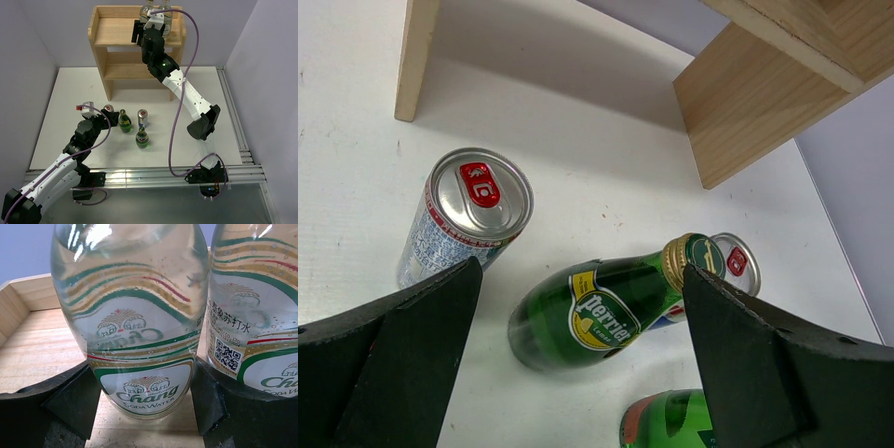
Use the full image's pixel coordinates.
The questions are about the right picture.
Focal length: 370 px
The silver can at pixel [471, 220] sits 0.058 m from the gripper's fingertips.
